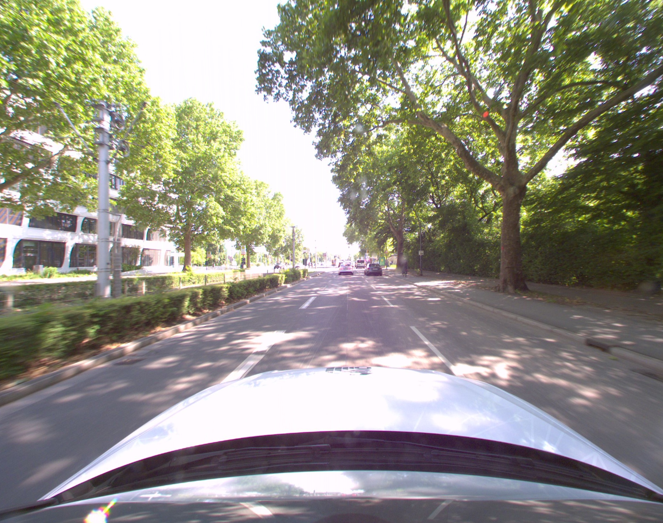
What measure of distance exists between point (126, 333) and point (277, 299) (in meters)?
6.76

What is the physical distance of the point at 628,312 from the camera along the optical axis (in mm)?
6994

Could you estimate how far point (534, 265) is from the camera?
14992 mm

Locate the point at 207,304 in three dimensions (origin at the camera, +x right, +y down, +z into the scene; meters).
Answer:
(-4.06, 1.39, 9.46)

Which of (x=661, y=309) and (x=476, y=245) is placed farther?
(x=476, y=245)

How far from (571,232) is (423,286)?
24.9 feet

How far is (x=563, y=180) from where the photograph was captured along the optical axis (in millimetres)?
10987

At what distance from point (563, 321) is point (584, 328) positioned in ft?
2.22

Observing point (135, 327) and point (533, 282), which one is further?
point (533, 282)

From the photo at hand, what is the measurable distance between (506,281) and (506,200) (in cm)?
346

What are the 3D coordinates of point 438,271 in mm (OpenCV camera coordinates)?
(12299, 1090, 31527)

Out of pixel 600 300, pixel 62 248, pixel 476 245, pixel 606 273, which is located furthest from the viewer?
pixel 62 248

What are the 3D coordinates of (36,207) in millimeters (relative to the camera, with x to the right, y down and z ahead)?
(-23318, -4256, 23398)

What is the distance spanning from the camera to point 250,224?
140ft

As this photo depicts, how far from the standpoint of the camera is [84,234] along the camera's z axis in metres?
38.9

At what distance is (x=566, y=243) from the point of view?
41.4 feet

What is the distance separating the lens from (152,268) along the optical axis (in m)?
51.3

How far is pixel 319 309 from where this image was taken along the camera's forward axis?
929cm

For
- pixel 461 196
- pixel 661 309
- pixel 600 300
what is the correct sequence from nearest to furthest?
1. pixel 661 309
2. pixel 600 300
3. pixel 461 196

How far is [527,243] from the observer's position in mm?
16051

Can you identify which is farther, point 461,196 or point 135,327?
point 461,196

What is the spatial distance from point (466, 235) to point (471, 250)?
4.56 ft

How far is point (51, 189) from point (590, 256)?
118 feet
